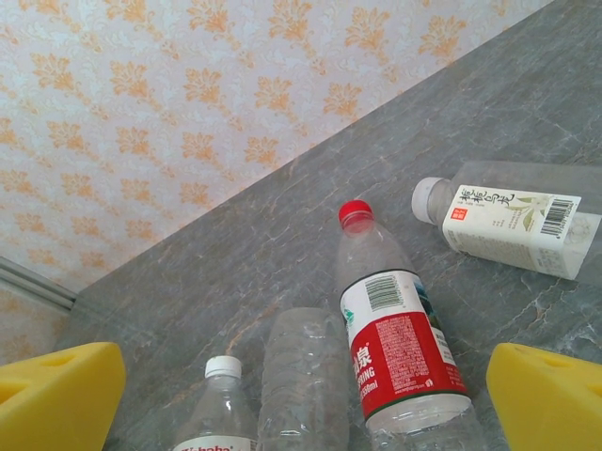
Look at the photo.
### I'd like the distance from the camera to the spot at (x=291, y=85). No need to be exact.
19 in

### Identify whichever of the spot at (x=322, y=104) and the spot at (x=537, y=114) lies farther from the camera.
the spot at (x=322, y=104)

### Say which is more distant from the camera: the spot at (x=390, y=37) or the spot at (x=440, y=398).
the spot at (x=390, y=37)

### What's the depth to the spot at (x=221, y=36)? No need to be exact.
18 in

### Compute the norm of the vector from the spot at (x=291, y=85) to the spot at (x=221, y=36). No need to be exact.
4 in

